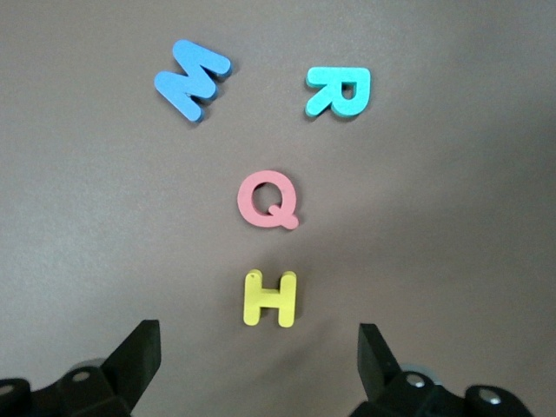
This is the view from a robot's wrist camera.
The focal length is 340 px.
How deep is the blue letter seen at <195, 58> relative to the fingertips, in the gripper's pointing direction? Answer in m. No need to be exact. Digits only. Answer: 0.03
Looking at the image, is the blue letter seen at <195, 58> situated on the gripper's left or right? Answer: left
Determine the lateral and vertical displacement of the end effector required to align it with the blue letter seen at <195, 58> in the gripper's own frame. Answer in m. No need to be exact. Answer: 0.03 to the left, then 0.14 up
